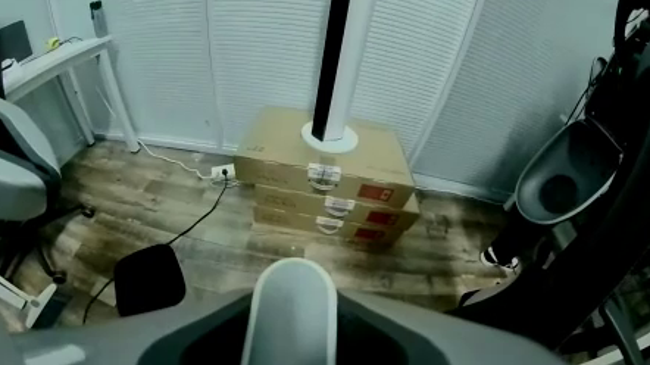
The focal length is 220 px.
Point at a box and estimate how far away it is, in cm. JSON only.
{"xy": [374, 174], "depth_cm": 81.1}
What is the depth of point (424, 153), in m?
1.221
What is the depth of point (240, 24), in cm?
87.8
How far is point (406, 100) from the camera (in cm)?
102.4
